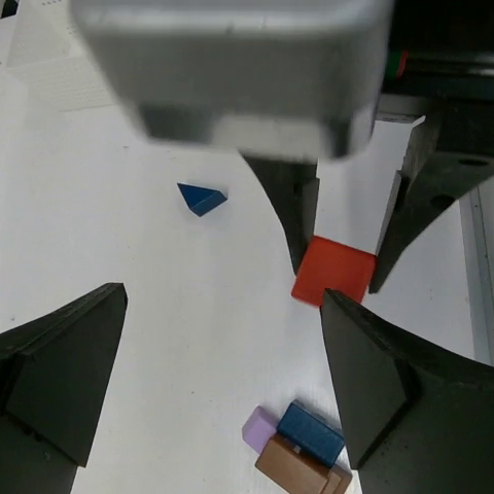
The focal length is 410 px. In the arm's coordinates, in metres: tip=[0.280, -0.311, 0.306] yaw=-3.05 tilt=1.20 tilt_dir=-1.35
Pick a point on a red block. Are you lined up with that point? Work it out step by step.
Red block: at (336, 267)
Spot straight below the gripper: (321, 345)
Offset right in the picture ≈ 0.040 m
Offset up in the picture ≈ 0.017 m
Picture right, in the arm's axes = (cos(yaw), sin(yaw)) = (cos(-3.05), sin(-3.05)) = (-0.996, -0.091)
Picture up, in the arm's axes = (-sin(yaw), cos(yaw)) = (0.091, -0.996)
Move = offset right * picture right + offset up * picture up = 0.040 * (-0.996, -0.091) + 0.017 * (0.091, -0.996) = (-0.038, -0.021) m
Goal = tip + move = (0.280, -0.311) + (-0.038, -0.021) = (0.242, -0.332) m
Length of the move = sqrt((-0.038)^2 + (-0.021)^2) = 0.043 m
Lined up (within 0.02 m)? 0.043 >= 0.02, so no
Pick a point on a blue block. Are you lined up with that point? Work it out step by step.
Blue block: at (300, 426)
Spot straight below the gripper: (321, 345)
Offset right in the picture ≈ -0.019 m
Offset up in the picture ≈ -0.076 m
Picture right, in the arm's axes = (cos(yaw), sin(yaw)) = (cos(-3.05), sin(-3.05)) = (-0.996, -0.091)
Picture up, in the arm's axes = (-sin(yaw), cos(yaw)) = (0.091, -0.996)
Move = offset right * picture right + offset up * picture up = -0.019 * (-0.996, -0.091) + (-0.076) * (0.091, -0.996) = (0.012, 0.077) m
Goal = tip + move = (0.280, -0.311) + (0.012, 0.077) = (0.292, -0.234) m
Length of the move = sqrt(0.012^2 + 0.077^2) = 0.078 m
Lined up (within 0.02 m)? 0.078 >= 0.02, so no
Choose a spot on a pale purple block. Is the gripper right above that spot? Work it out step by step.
Pale purple block: at (258, 429)
Spot straight below the gripper: (321, 345)
Offset right in the picture ≈ -0.060 m
Offset up in the picture ≈ -0.081 m
Picture right, in the arm's axes = (cos(yaw), sin(yaw)) = (cos(-3.05), sin(-3.05)) = (-0.996, -0.091)
Picture up, in the arm's axes = (-sin(yaw), cos(yaw)) = (0.091, -0.996)
Move = offset right * picture right + offset up * picture up = -0.060 * (-0.996, -0.091) + (-0.081) * (0.091, -0.996) = (0.052, 0.086) m
Goal = tip + move = (0.280, -0.311) + (0.052, 0.086) = (0.332, -0.225) m
Length of the move = sqrt(0.052^2 + 0.086^2) = 0.100 m
Lined up (within 0.02 m)? 0.100 >= 0.02, so no
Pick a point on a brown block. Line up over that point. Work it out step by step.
Brown block: at (296, 472)
Spot straight below the gripper: (321, 345)
Offset right in the picture ≈ -0.018 m
Offset up in the picture ≈ -0.110 m
Picture right, in the arm's axes = (cos(yaw), sin(yaw)) = (cos(-3.05), sin(-3.05)) = (-0.996, -0.091)
Picture up, in the arm's axes = (-sin(yaw), cos(yaw)) = (0.091, -0.996)
Move = offset right * picture right + offset up * picture up = -0.018 * (-0.996, -0.091) + (-0.110) * (0.091, -0.996) = (0.008, 0.111) m
Goal = tip + move = (0.280, -0.311) + (0.008, 0.111) = (0.288, -0.200) m
Length of the move = sqrt(0.008^2 + 0.111^2) = 0.111 m
Already lined up (within 0.02 m)? 0.111 >= 0.02, so no
